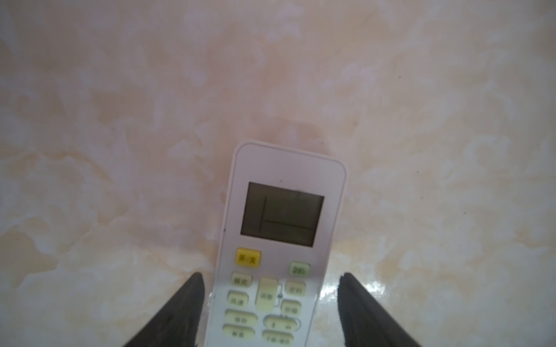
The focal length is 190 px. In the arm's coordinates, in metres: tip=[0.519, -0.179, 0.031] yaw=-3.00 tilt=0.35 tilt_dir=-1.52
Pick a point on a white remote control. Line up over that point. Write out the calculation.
White remote control: at (280, 240)
Spot straight below the gripper: (268, 282)
Offset right in the picture ≈ 0.006 m
Offset up in the picture ≈ 0.020 m
Picture right, in the arm's axes = (cos(yaw), sin(yaw)) = (cos(-3.00), sin(-3.00)) = (-0.990, -0.141)
Picture up, in the arm's axes = (-sin(yaw), cos(yaw)) = (0.141, -0.990)
Move = offset right * picture right + offset up * picture up = 0.006 * (-0.990, -0.141) + 0.020 * (0.141, -0.990) = (-0.003, -0.021) m
Target = tip + move = (0.519, -0.179) + (-0.003, -0.021) = (0.516, -0.200) m
Distance to move = sqrt((-0.003)^2 + (-0.021)^2) = 0.021 m
Lined up before moving (within 0.02 m)? 0.021 >= 0.02, so no
